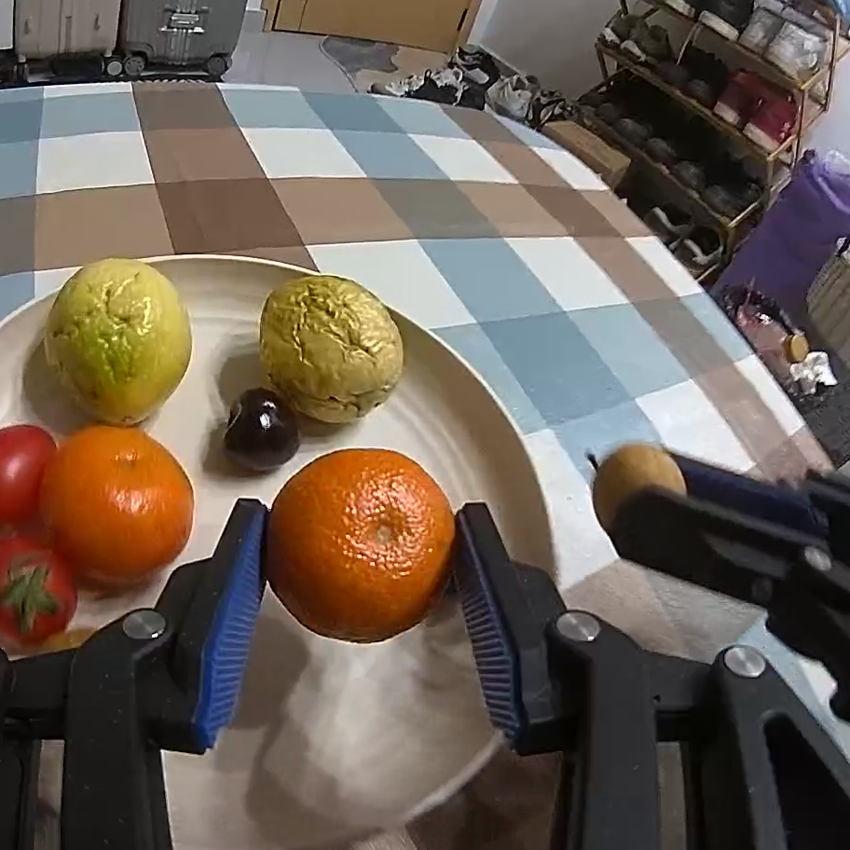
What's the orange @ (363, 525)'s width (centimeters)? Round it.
4 centimetres.
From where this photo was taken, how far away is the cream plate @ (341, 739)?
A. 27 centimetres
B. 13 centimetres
B.
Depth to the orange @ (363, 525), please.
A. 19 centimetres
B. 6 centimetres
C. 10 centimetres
C.
